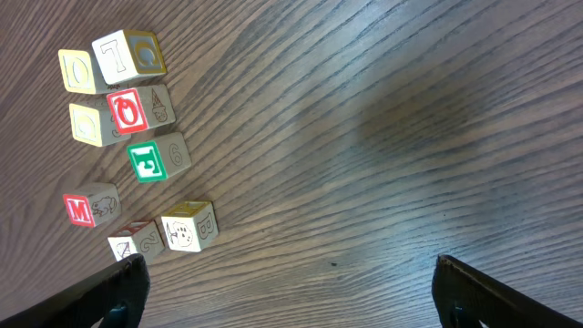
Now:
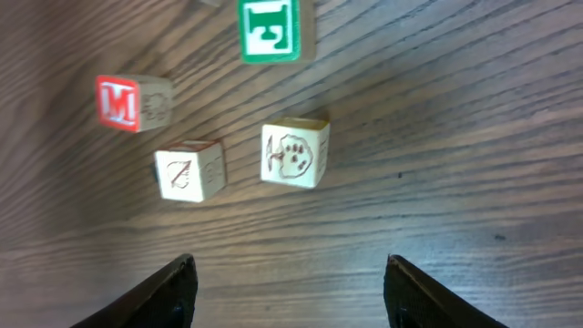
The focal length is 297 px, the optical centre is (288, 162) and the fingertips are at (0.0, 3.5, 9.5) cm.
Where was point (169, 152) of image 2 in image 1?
[115, 237]
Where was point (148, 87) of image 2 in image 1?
[96, 196]
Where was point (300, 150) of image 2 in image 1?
[184, 230]
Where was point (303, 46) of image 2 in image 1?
[168, 170]
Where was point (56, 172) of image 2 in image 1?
[59, 250]
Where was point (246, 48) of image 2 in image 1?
[139, 174]
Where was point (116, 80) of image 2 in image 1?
[74, 197]
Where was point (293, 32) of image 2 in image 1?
[159, 163]
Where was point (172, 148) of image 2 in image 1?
[119, 232]
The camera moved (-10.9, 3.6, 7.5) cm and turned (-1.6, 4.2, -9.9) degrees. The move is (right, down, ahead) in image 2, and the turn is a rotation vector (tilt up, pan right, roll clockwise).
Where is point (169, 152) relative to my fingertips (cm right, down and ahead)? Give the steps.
Match in image 1: (115, 237)
Lens distortion: small
With the camera's turn undone = (115, 237) rotated by (1.6, -4.2, 9.9) degrees = (75, 198)
Disparity in x = 75 − 169 = -94 px
Pixels from centre = 75 − 288 = -213 px
Depth = (focal length × move right − pixels from centre × move ahead) / disparity = (297 × (-10.9) − (-213) × 7.5) / (-94) = (-3237.3 − (-1597.5)) / (-94) = -1639.8 / (-94) = 17.4 cm
Right of the camera = (x − centre x) × depth / focal length = (169 − 288) × 17.4 / 297 = -7.0 cm
Down from the camera = (y − centre y) × depth / focal length = (152 − 162) × 17.4 / 297 = -0.6 cm
Offset = (right, down, depth) − fingertips = (-7.0, -0.6, 17.4) − (0.0, 3.5, 9.5) = (-7.0, -4.1, 7.9) cm
Is that point where the fingertips would close? no
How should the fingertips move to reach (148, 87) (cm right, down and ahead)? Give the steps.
Match in image 1: (96, 196)
Lens distortion: small
With the camera's turn undone = (96, 196) rotated by (1.6, -4.2, 9.9) degrees = (61, 152)
Disparity in x = 61 − 148 = -87 px
Pixels from centre = 61 − 288 = -227 px
Depth = (focal length × move right − pixels from centre × move ahead) / disparity = (297 × (-10.9) − (-227) × 7.5) / (-87) = (-3237.3 − (-1702.5)) / (-87) = -1534.8 / (-87) = 17.6 cm
Right of the camera = (x − centre x) × depth / focal length = (148 − 288) × 17.6 / 297 = -8.3 cm
Down from the camera = (y − centre y) × depth / focal length = (87 − 162) × 17.6 / 297 = -4.4 cm
Offset = (right, down, depth) − fingertips = (-8.3, -4.4, 17.6) − (0.0, 3.5, 9.5) = (-8.3, -7.9, 8.1) cm
Is that point where the fingertips would close? no
